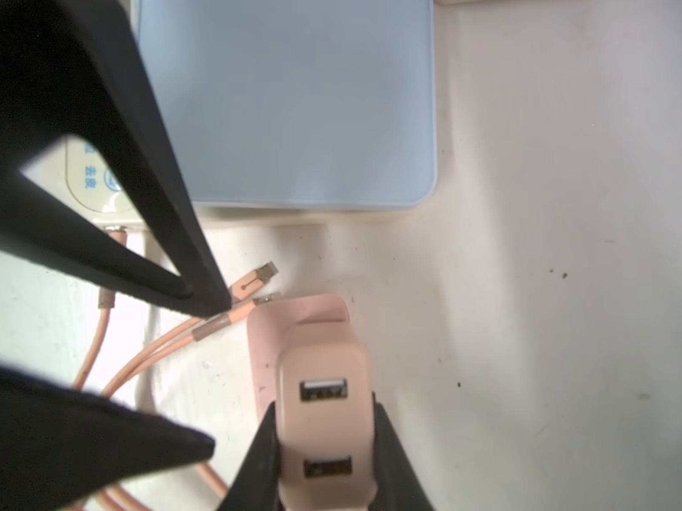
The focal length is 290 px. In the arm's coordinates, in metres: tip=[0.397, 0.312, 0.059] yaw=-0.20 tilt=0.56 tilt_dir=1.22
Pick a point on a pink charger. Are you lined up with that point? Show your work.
Pink charger: at (324, 354)
Spot straight below the gripper: (327, 417)
Offset right in the picture ≈ -0.003 m
Offset up in the picture ≈ 0.025 m
Picture right, in the arm's axes = (cos(yaw), sin(yaw)) = (cos(-0.20), sin(-0.20)) = (0.980, -0.199)
Picture up, in the arm's axes = (-sin(yaw), cos(yaw)) = (0.199, 0.980)
Move = offset right * picture right + offset up * picture up = -0.003 * (0.980, -0.199) + 0.025 * (0.199, 0.980) = (0.002, 0.025) m
Target = tip + move = (0.397, 0.312) + (0.002, 0.025) = (0.399, 0.337) m
Length of the move = sqrt(0.002^2 + 0.025^2) = 0.025 m
Lined up (within 0.02 m)? 0.025 >= 0.02, so no
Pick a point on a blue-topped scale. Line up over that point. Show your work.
Blue-topped scale: at (290, 101)
Spot straight below the gripper: (327, 417)
Offset right in the picture ≈ -0.014 m
Offset up in the picture ≈ 0.111 m
Picture right, in the arm's axes = (cos(yaw), sin(yaw)) = (cos(-0.20), sin(-0.20)) = (0.980, -0.199)
Picture up, in the arm's axes = (-sin(yaw), cos(yaw)) = (0.199, 0.980)
Move = offset right * picture right + offset up * picture up = -0.014 * (0.980, -0.199) + 0.111 * (0.199, 0.980) = (0.008, 0.112) m
Target = tip + move = (0.397, 0.312) + (0.008, 0.112) = (0.405, 0.424) m
Length of the move = sqrt(0.008^2 + 0.112^2) = 0.112 m
Lined up before moving (within 0.02 m)? 0.112 >= 0.02, so no
